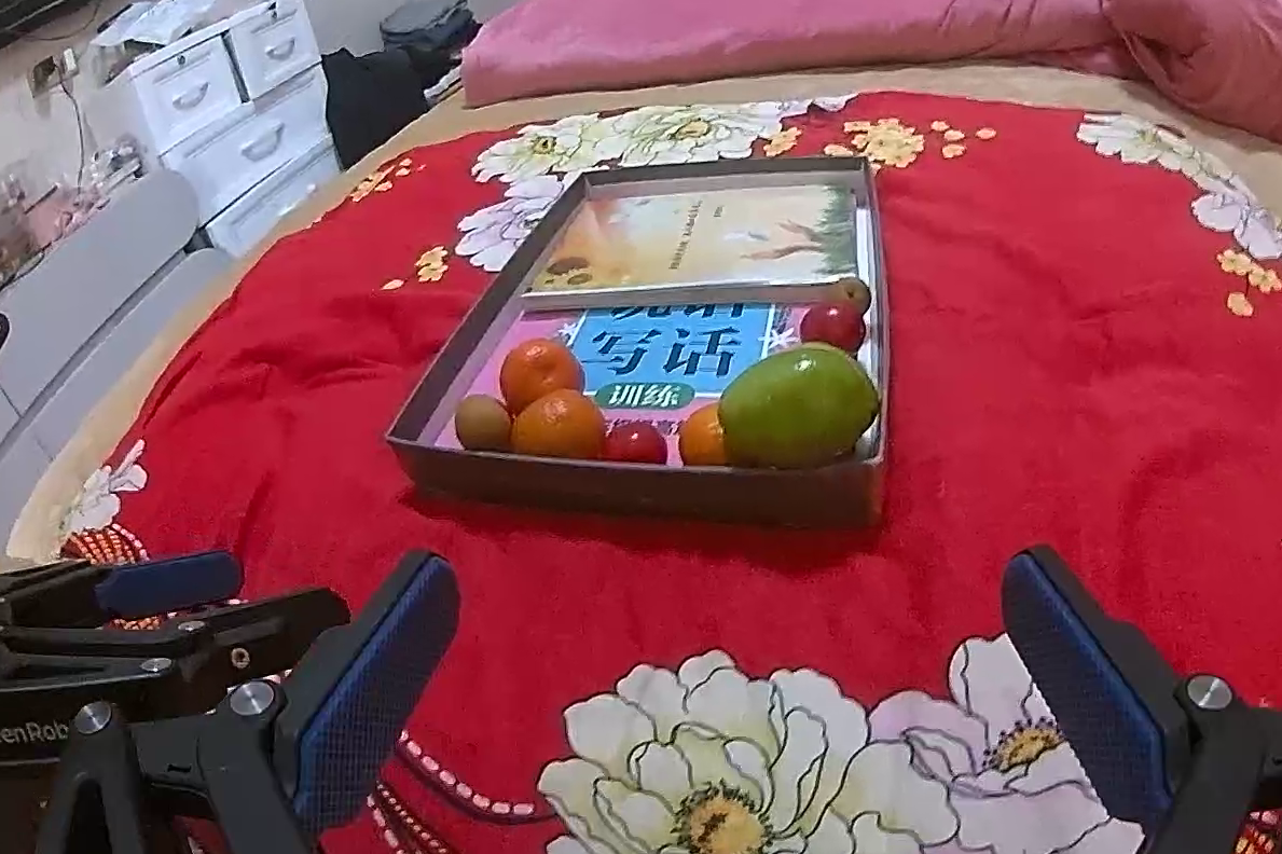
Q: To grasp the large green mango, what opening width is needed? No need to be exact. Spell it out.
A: Six centimetres
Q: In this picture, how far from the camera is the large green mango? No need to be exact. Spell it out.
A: Twenty-three centimetres
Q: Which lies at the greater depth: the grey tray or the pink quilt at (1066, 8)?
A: The pink quilt
